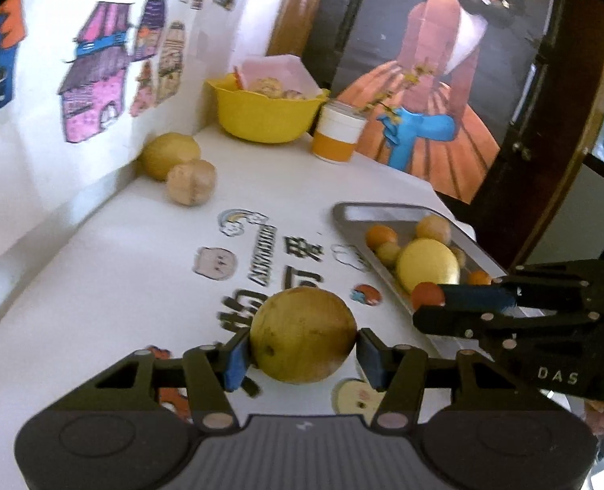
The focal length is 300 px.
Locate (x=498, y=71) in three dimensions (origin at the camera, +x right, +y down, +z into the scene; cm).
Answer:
(61.4, -56.2, 66.2)

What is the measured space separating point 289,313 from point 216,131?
1.518 feet

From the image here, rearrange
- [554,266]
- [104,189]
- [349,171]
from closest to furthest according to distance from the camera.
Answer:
[554,266] → [104,189] → [349,171]

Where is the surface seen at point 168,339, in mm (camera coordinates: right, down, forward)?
(-79, 55, 158)

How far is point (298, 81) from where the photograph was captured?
0.488m

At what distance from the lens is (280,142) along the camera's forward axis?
493 mm

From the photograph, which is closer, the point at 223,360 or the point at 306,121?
the point at 223,360

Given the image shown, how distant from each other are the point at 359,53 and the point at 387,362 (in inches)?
32.98

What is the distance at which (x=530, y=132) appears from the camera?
29.64 inches

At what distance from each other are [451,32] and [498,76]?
21.2 centimetres

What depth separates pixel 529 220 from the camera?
76.3 cm

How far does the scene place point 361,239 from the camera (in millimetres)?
296

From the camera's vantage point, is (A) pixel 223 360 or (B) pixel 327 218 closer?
(A) pixel 223 360

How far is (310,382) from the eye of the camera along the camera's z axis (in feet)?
0.429

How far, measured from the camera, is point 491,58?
25.31 inches

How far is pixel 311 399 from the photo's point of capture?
0.153 m

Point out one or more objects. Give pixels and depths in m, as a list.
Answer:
- tabletop (114, 265): 0.188 m
- yellow-brown fruit (302, 335): 0.124 m
- bowl (264, 115): 0.431 m

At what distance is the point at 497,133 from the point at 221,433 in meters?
1.075
